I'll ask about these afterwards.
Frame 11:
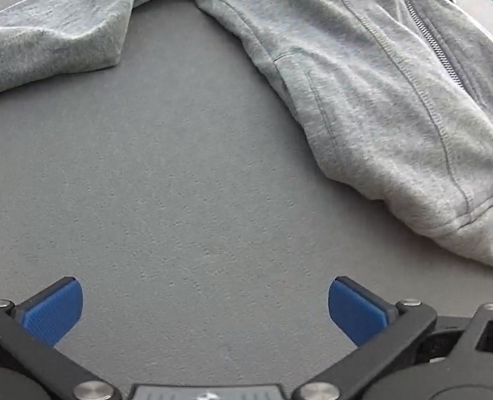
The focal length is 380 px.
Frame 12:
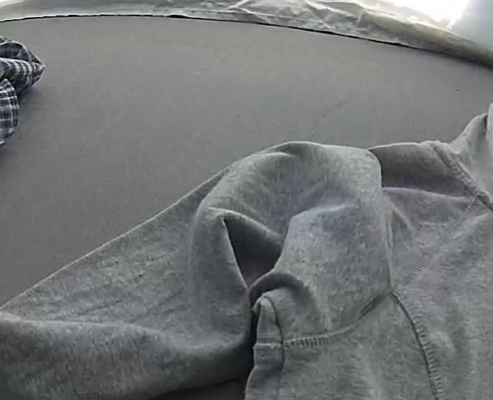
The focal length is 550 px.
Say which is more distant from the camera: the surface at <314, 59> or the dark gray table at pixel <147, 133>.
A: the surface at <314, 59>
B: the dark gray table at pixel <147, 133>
A
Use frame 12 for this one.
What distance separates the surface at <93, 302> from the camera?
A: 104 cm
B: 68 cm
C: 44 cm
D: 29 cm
D
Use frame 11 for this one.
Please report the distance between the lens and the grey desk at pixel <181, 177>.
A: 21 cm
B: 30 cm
A
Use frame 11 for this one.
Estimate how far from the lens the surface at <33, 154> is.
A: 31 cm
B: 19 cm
B
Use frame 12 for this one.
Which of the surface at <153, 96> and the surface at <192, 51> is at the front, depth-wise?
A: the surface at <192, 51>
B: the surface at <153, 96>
B
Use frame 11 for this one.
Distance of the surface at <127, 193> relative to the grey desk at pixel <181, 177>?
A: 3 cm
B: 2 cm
A
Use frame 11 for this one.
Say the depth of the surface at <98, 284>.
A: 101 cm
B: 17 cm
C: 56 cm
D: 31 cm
B
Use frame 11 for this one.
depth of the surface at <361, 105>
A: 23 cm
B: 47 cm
A
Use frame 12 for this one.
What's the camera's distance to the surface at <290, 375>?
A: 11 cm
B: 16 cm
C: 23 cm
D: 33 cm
C
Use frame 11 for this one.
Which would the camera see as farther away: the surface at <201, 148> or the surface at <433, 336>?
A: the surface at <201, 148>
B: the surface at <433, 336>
A
